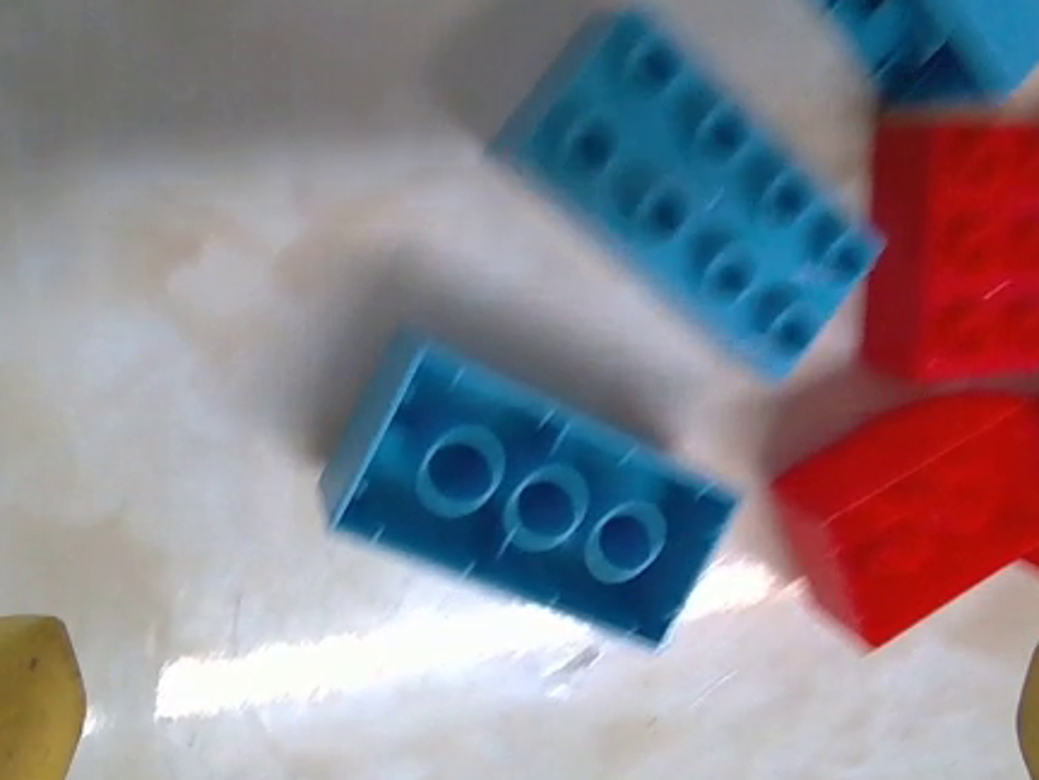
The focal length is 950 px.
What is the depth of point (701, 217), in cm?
15.4
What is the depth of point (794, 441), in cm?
19.3
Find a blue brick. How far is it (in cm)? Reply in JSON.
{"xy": [460, 470], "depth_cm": 15.2}
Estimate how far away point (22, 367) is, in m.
0.146
